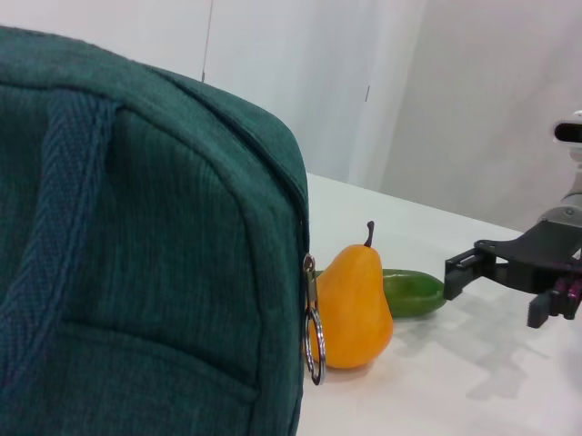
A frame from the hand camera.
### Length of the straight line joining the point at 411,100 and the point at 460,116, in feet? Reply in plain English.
Taking depth into account, the point at 411,100 and the point at 460,116 are 0.5 ft apart.

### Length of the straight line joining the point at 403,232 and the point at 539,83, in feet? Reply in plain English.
Taking depth into account, the point at 403,232 and the point at 539,83 are 3.1 ft apart.

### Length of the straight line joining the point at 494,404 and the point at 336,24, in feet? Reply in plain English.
Taking depth into account, the point at 494,404 and the point at 336,24 are 2.8 ft apart.

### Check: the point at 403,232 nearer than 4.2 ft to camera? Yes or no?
Yes.

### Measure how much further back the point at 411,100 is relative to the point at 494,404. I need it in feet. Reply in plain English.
The camera's distance to the point at 411,100 is greater than its distance to the point at 494,404 by 3.9 ft.

